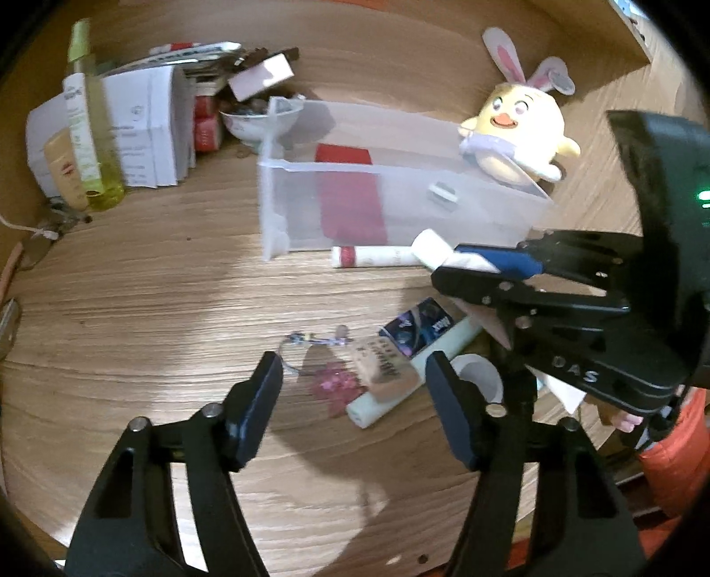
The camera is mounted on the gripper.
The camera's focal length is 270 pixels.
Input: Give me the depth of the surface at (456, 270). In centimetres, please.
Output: 14.4 cm.
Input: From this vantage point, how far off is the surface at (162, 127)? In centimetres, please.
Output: 17.2 cm.
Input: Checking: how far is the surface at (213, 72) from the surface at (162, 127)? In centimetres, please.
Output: 8.7 cm.
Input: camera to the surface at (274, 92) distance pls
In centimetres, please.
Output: 26.8 cm.
